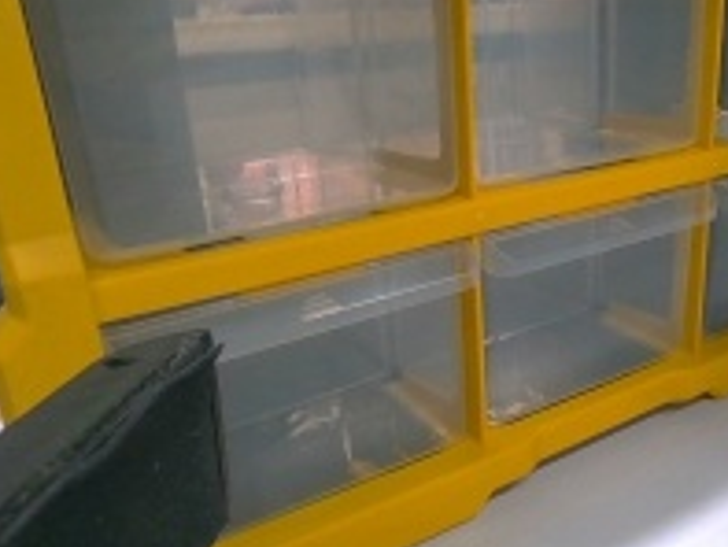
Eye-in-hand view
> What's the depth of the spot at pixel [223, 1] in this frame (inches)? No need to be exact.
roughly 9 in
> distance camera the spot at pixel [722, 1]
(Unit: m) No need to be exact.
roughly 0.30 m
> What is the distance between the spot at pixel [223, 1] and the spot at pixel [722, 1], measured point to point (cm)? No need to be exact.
roughly 19 cm
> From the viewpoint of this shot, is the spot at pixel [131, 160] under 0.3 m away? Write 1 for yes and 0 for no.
1
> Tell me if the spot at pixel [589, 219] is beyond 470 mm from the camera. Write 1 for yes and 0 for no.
0
